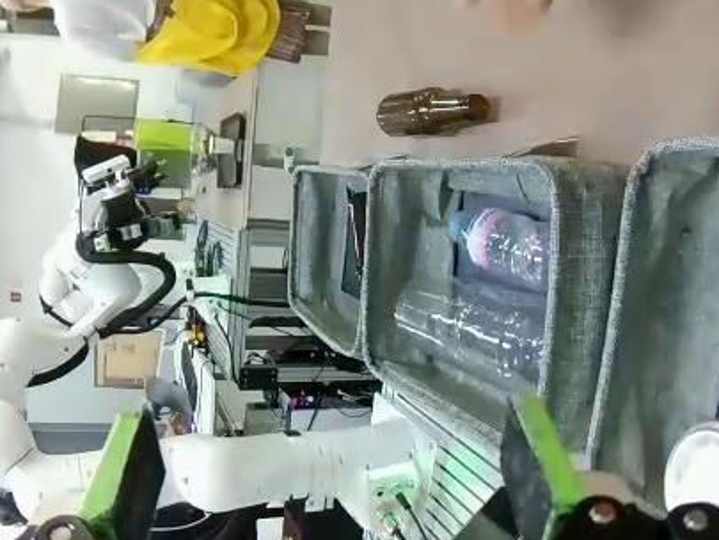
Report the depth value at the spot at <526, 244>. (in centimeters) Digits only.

54.6

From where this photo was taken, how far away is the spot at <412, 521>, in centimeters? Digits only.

99.0

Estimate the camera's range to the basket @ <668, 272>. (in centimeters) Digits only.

38.1

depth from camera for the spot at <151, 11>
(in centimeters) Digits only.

222.1

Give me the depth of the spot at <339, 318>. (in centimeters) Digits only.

95.4

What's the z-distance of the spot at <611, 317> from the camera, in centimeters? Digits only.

36.4

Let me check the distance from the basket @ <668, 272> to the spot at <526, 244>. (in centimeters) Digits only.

17.5

